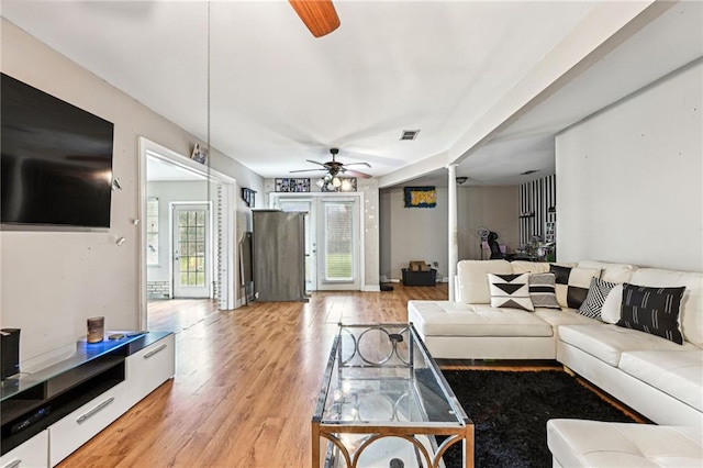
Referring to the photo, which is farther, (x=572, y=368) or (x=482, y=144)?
(x=482, y=144)

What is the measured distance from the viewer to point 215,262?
19.3 ft

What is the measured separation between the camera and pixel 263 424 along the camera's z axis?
6.44ft

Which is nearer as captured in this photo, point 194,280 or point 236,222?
point 236,222

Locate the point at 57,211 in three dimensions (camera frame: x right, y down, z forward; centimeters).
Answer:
(-195, -15, 200)

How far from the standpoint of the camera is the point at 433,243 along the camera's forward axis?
310 inches

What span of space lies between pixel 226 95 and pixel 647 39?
3.25 metres

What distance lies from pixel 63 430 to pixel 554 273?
416 centimetres

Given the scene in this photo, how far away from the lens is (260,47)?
81.8 inches

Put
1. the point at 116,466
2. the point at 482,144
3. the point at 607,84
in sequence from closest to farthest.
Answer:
the point at 116,466 → the point at 607,84 → the point at 482,144

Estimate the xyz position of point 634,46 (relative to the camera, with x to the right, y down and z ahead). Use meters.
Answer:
(2.00, -1.32, 2.13)

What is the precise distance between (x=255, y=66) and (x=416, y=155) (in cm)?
330

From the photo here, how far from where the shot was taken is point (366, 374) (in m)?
2.37

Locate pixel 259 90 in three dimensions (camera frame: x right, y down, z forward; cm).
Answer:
(-82, -129, 271)

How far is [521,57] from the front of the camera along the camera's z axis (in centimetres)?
223

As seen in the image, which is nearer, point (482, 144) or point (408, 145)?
point (482, 144)

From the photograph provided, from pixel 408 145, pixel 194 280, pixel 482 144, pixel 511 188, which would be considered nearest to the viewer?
pixel 482 144

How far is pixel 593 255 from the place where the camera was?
347cm

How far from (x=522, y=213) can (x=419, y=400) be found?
23.4 ft

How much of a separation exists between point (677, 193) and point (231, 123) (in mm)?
4351

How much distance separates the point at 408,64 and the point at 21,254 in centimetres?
288

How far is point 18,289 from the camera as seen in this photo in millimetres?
1836

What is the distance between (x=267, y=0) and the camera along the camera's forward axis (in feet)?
5.41
